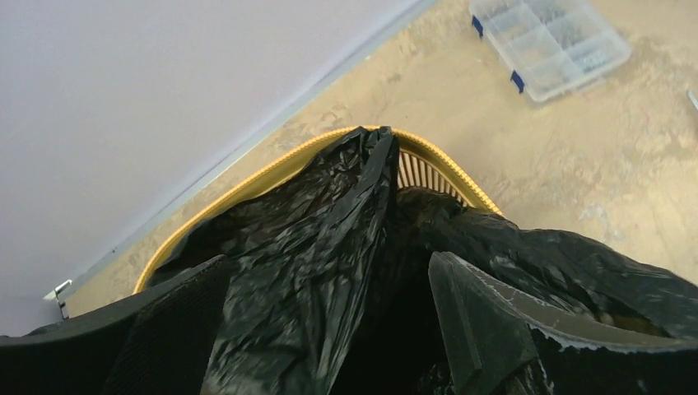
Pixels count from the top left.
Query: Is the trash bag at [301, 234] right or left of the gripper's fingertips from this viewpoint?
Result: Left
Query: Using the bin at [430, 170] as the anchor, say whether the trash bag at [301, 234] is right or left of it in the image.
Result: Left
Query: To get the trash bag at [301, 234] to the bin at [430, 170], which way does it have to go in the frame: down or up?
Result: Up
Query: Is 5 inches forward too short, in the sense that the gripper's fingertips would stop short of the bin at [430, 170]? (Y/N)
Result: N
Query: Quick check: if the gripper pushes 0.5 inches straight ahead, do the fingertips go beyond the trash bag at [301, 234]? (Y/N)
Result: N
